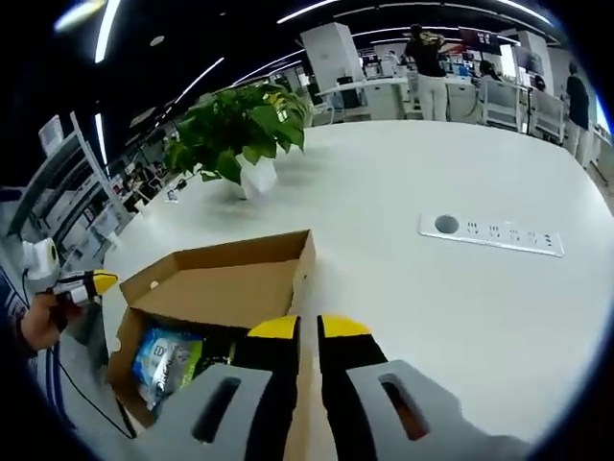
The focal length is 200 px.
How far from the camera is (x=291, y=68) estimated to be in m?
4.377

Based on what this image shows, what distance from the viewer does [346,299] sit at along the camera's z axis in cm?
23.8

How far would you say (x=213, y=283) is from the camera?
0.277 m

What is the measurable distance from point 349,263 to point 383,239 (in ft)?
0.210

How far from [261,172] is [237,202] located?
112 mm

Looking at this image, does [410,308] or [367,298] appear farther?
[367,298]

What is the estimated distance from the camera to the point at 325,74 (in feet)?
13.135

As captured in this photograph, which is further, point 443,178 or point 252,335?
point 443,178

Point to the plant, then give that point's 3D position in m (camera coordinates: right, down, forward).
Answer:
(240,130), at (-0.145, -0.207, 0.382)

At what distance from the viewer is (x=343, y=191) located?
0.411 m

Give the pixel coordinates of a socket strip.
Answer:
(489, 233)

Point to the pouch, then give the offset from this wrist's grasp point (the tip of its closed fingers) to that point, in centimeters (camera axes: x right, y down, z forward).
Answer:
(168, 355), offset (-19.9, 11.8, 5.3)

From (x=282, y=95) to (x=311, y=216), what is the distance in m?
0.293

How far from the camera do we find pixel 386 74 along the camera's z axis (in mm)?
3479

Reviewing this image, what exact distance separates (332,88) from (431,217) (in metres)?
3.519

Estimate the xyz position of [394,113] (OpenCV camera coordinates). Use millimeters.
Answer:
(1196, -1555, 2293)

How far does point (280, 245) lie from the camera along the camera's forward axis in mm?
289

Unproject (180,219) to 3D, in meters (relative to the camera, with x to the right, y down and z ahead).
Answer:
(-0.448, -0.025, 0.614)

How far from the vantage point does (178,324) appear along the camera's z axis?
0.615 feet

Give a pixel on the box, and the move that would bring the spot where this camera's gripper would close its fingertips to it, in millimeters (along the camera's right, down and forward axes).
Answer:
(221,288), offset (-136, 34, 135)

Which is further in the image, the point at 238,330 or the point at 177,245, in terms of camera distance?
the point at 177,245
